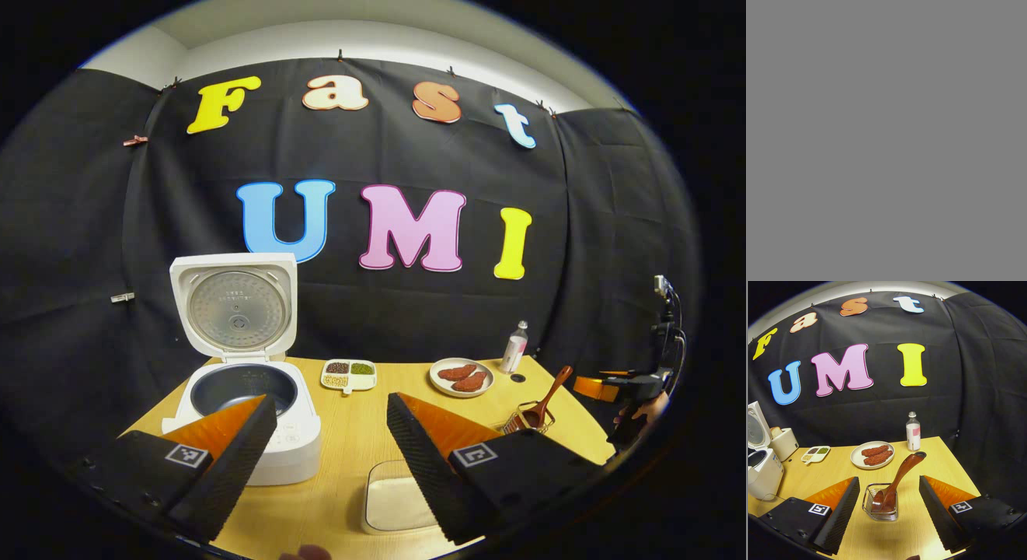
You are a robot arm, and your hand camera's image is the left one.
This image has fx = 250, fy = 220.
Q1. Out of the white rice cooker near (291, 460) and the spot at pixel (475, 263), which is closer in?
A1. The white rice cooker near (291, 460)

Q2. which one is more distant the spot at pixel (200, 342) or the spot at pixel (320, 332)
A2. The spot at pixel (320, 332)

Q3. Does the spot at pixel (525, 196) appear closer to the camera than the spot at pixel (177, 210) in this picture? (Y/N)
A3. N

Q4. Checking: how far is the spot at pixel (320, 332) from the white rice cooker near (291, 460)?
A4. 60.3 centimetres

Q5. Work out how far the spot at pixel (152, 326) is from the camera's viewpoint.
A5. 68.2 centimetres

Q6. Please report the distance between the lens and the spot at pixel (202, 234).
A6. 68.1 centimetres

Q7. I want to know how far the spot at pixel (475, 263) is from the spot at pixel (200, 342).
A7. 85.5 centimetres

